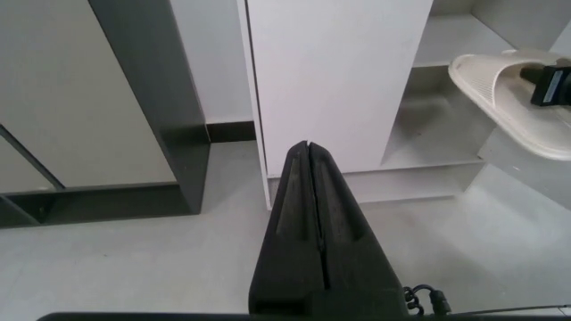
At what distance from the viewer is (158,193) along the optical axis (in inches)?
29.77

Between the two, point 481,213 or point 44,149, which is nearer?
point 44,149

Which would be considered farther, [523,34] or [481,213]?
[481,213]

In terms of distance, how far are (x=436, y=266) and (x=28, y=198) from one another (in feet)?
3.16

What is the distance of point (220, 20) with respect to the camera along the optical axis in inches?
26.34

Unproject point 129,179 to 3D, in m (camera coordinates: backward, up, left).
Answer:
(-0.624, -0.030, 0.334)

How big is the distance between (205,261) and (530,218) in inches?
31.99

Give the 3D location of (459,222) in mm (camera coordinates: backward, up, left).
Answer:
(-724, -143, -441)

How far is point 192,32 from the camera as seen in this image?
685 millimetres

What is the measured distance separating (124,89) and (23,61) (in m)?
0.13

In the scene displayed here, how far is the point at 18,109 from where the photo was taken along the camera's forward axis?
18.72 inches

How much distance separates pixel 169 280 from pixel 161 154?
0.29 meters

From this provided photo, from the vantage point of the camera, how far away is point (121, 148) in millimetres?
561

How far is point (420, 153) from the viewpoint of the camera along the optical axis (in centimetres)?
67.7

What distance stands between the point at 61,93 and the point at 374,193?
683mm

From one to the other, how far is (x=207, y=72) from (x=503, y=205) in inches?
33.43

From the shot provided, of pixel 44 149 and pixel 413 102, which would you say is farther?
pixel 413 102

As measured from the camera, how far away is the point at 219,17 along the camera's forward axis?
2.178ft

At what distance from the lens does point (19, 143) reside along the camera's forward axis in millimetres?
527

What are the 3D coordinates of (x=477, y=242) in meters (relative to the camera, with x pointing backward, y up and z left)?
(-0.691, -0.186, -0.465)

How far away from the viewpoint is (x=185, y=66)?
719mm
